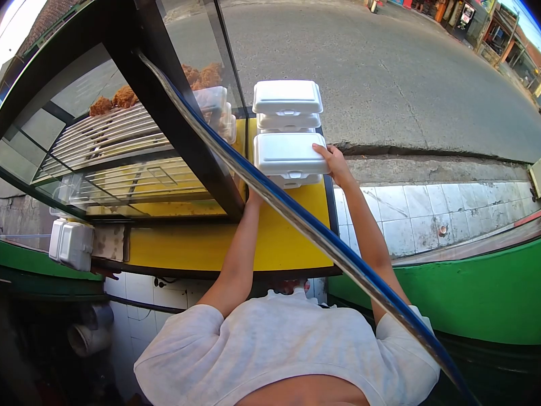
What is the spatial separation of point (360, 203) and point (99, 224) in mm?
868

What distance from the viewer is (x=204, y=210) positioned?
0.580 meters

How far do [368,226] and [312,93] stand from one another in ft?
1.212

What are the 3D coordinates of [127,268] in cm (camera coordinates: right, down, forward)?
(-49.9, 23.4, 58.1)

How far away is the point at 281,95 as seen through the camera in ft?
1.625

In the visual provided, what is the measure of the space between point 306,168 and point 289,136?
9.6 centimetres

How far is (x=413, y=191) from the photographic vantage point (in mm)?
1487

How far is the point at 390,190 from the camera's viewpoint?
59.84 inches

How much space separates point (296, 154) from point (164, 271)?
1.940 ft

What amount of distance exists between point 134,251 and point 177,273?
177 mm

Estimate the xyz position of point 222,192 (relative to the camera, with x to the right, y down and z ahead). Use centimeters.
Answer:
(-9.6, -2.0, 41.2)

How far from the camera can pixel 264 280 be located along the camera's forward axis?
2.357 feet

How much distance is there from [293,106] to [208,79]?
0.230 metres

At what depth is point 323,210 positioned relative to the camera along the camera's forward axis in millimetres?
595

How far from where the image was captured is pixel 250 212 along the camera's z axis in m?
0.506

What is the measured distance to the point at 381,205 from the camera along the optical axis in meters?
1.486

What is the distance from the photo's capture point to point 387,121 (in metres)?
1.714

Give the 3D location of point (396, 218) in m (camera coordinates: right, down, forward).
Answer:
(1.006, 0.128, 1.450)
